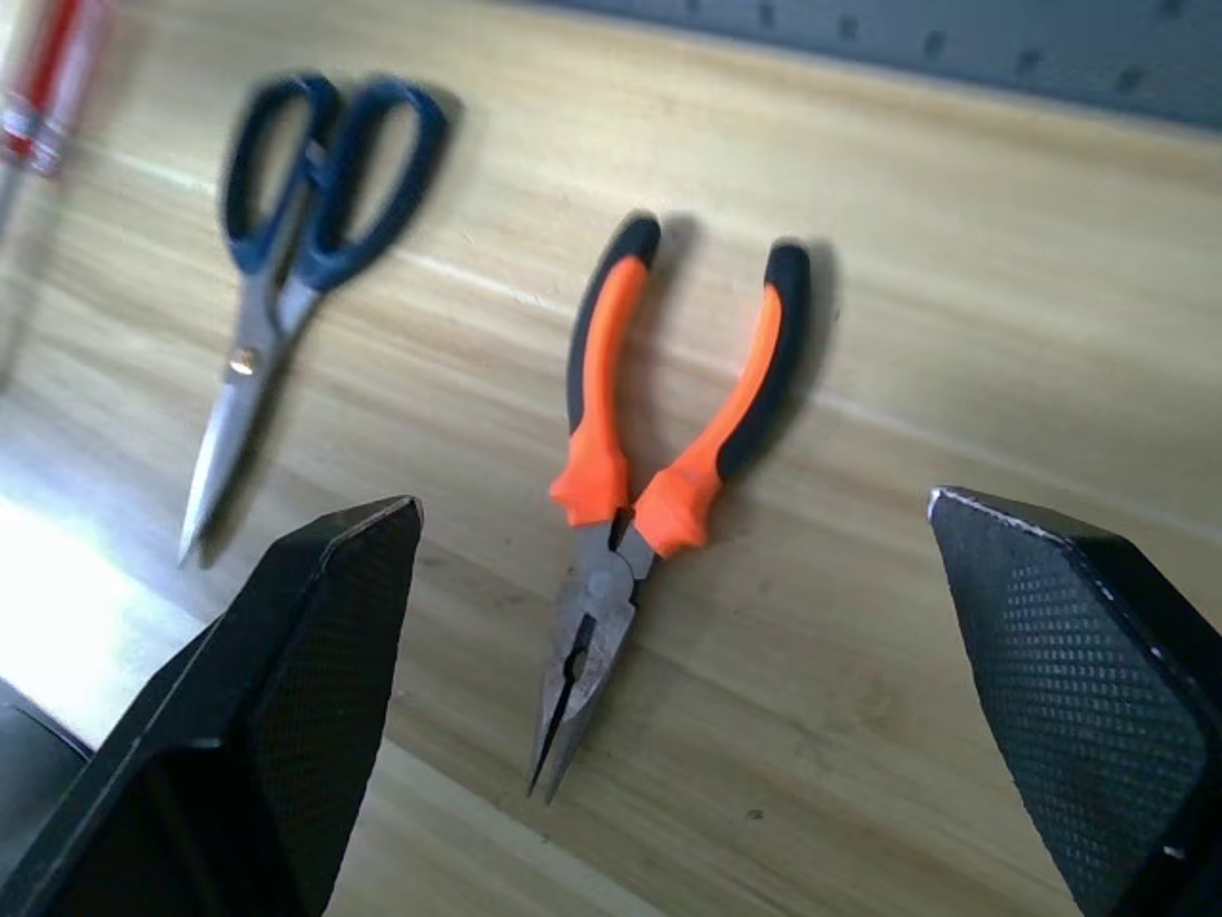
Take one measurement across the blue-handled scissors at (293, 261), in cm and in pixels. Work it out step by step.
Real size ≈ 17.3 cm
Edges: (179, 562), (358, 92)
Size in pixels = √((358 − 179)² + (562 − 92)²) = 503 px
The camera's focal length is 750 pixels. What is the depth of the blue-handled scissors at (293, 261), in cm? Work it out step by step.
Distance = focal length × real size / size in pixels = 750 × 17.3 / 503 = 25.8 cm
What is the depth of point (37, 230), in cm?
30.3
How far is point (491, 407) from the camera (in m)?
0.226
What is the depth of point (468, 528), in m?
0.219
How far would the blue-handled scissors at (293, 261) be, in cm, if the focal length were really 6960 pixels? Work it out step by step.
Distance = focal length × real size / size in pixels = 6960 × 17.3 / 503 = 239.4 cm
